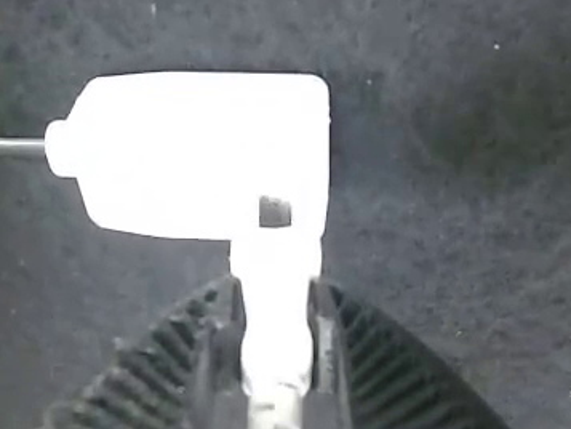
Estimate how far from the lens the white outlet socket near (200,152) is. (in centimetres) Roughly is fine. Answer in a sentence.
From the viewpoint of this photo, the white outlet socket near (200,152) is 14cm away.
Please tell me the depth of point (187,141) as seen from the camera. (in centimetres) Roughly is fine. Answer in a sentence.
Looking through the camera, point (187,141) is about 14cm away.
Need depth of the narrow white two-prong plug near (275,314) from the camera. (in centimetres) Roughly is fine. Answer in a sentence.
Looking through the camera, the narrow white two-prong plug near (275,314) is about 13cm away.
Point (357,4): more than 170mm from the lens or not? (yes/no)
no
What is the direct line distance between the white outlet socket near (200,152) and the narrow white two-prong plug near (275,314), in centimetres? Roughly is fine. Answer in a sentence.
Measured in 3D, the distance from the white outlet socket near (200,152) to the narrow white two-prong plug near (275,314) is 3cm.
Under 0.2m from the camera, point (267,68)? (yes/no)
yes
